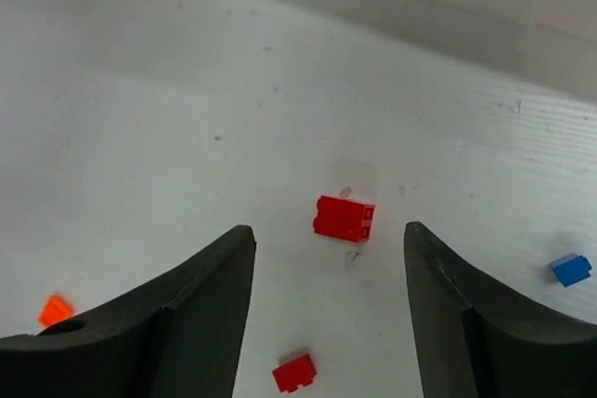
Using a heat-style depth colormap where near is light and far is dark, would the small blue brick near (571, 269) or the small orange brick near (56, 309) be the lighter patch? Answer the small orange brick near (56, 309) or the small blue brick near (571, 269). the small blue brick
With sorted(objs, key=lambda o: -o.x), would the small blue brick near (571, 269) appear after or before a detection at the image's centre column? before
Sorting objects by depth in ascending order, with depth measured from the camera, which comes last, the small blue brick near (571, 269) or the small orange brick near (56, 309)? the small orange brick
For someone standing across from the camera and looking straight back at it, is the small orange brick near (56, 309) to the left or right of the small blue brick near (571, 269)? right
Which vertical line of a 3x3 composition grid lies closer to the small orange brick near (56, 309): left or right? left
